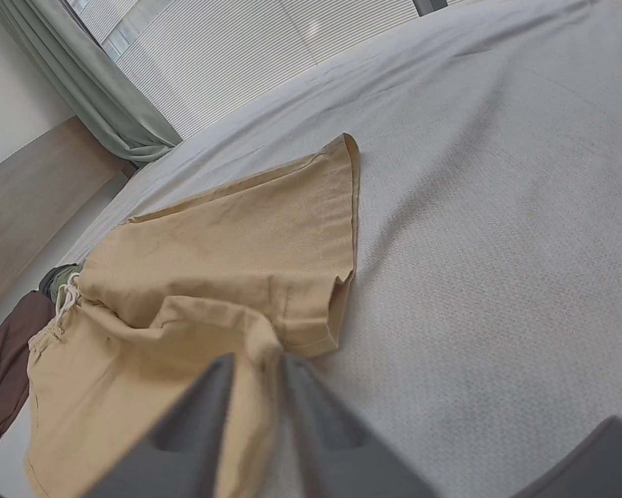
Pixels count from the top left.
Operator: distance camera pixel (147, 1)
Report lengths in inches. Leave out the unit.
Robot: 26.8
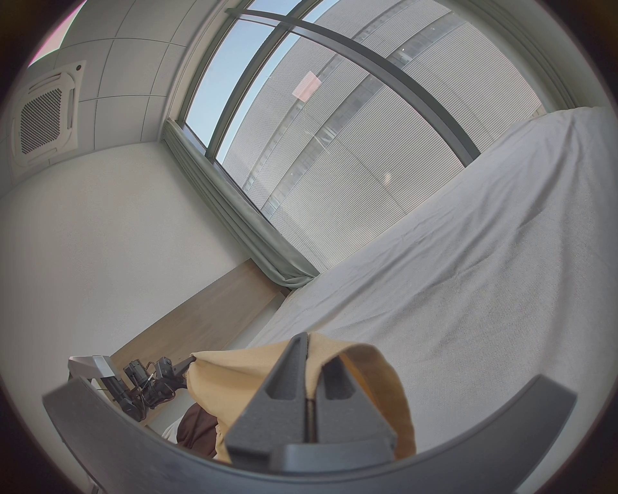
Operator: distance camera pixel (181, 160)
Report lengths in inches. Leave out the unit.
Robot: 54.6
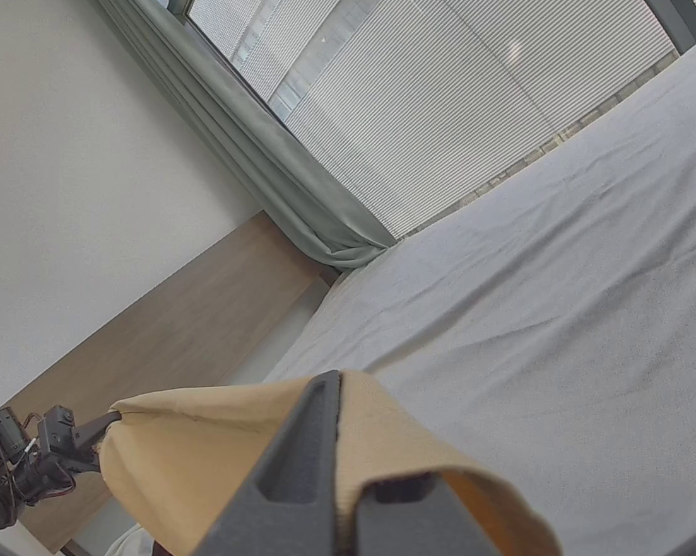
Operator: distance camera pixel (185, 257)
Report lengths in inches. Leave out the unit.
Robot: 47.7
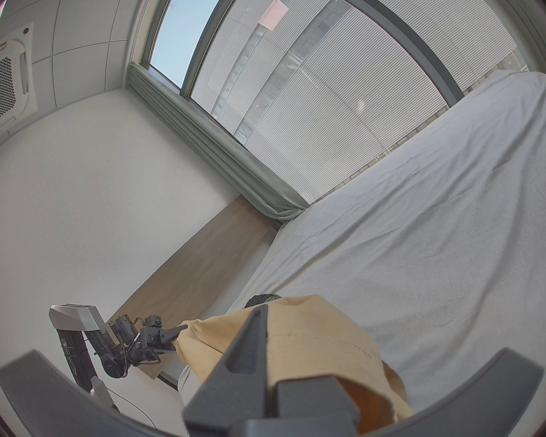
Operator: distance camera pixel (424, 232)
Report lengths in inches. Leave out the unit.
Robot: 13.4
